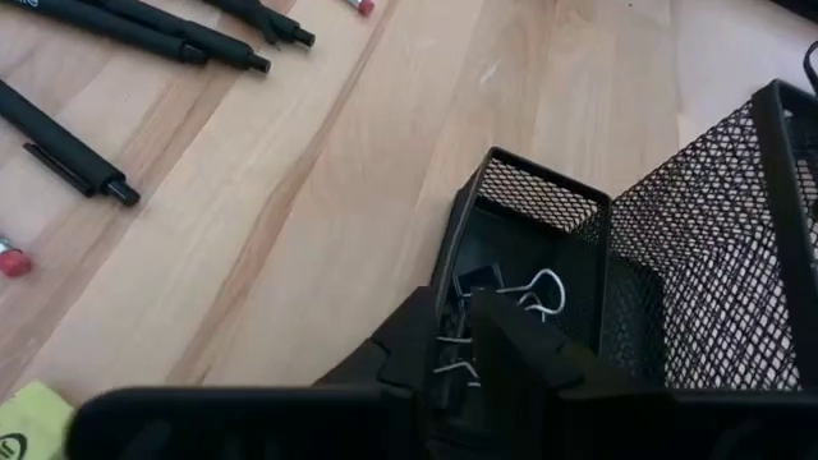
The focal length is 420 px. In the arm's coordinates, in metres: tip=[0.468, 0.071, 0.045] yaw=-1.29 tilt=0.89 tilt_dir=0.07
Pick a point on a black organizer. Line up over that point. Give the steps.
Black organizer: pixel (680, 260)
Going straight down, the gripper lands at: (403, 347)
Gap right in the image ≈ 0.096 m
Gap up in the image ≈ 0.030 m
Image right, in the arm's axes = (cos(yaw), sin(yaw)) = (cos(-1.29), sin(-1.29)) = (0.277, -0.961)
Image up, in the arm's axes = (-sin(yaw), cos(yaw)) = (0.961, 0.277)
Move = gap right × image right + gap up × image up = 0.096 × (0.277, -0.961) + 0.030 × (0.961, 0.277) = (0.055, -0.084) m
Target = tip + move = (0.468, 0.071) + (0.055, -0.084) = (0.523, -0.013) m
Length of the move = √(0.055² + (-0.084)²) = 0.100 m
Lined up already (within 0.02 m)? 0.100 ≥ 0.02, so no
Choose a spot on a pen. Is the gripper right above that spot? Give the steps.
Pen: pixel (58, 148)
Going straight down, the gripper lands at: (403, 347)
Gap right in the image ≈ -0.129 m
Gap up in the image ≈ 0.059 m
Image right, in the arm's axes = (cos(yaw), sin(yaw)) = (cos(-1.29), sin(-1.29)) = (0.277, -0.961)
Image up, in the arm's axes = (-sin(yaw), cos(yaw)) = (0.961, 0.277)
Move = gap right × image right + gap up × image up = -0.129 × (0.277, -0.961) + 0.059 × (0.961, 0.277) = (0.021, 0.140) m
Target = tip + move = (0.468, 0.071) + (0.021, 0.140) = (0.489, 0.211) m
Length of the move = √(0.021² + 0.140²) = 0.142 m
Lined up (within 0.02 m)? 0.142 ≥ 0.02, so no
